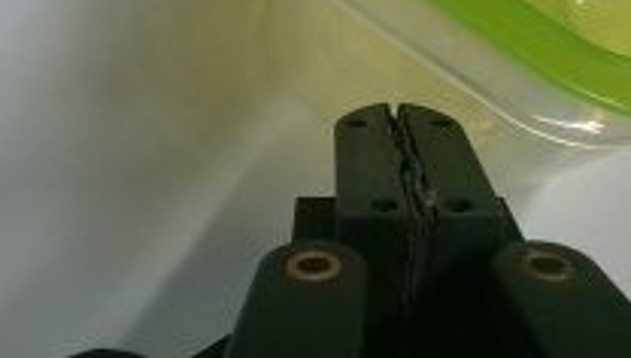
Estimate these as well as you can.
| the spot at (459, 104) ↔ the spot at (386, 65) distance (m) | 0.017 |
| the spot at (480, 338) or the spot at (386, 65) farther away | spot at (386, 65) |
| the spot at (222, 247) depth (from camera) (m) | 0.122 |
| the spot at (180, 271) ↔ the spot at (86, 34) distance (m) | 0.053 |
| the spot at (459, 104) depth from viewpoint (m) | 0.135 |
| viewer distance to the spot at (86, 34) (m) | 0.134 |
